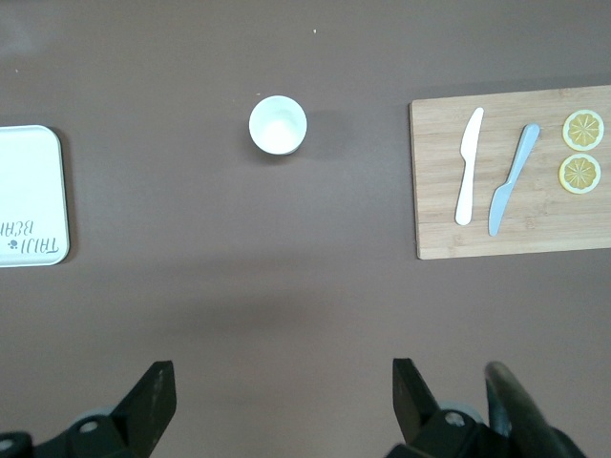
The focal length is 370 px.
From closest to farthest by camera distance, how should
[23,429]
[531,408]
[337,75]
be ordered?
[531,408]
[337,75]
[23,429]

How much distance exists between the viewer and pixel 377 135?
0.56 m

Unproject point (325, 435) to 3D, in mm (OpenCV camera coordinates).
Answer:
(28, 331, 591)

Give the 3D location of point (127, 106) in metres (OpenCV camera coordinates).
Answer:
(-0.282, -0.194, 0.573)

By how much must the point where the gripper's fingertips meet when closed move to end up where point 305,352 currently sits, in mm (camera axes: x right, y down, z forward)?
(8, 134, 421)

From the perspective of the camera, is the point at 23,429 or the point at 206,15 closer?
the point at 206,15

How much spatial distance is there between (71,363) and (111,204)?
0.27 meters

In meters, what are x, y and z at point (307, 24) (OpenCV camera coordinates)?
(0.000, -0.312, 0.555)

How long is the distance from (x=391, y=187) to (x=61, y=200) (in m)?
0.52

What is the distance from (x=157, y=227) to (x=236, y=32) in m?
0.33

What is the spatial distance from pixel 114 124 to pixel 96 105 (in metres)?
0.04

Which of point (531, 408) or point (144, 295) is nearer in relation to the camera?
point (531, 408)

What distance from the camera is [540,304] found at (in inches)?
22.25

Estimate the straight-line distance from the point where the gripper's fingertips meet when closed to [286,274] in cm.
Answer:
41.5

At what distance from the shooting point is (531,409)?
101 millimetres

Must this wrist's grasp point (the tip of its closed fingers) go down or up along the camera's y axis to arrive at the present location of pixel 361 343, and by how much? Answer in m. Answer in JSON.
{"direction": "down", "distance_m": 0.119}

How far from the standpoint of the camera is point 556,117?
0.54 metres

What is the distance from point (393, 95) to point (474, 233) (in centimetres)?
23.9

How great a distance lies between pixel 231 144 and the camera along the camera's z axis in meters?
0.57

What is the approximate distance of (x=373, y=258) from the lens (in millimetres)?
572

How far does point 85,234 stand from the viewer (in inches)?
23.13

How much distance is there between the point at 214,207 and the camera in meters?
0.58

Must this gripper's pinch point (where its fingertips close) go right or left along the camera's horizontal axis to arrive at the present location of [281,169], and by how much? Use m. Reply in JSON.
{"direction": "left", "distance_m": 0.030}

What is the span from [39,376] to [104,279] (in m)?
0.20

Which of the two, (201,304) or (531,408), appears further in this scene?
(201,304)

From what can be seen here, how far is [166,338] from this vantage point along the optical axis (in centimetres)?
59.2

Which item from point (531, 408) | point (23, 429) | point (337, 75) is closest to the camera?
point (531, 408)
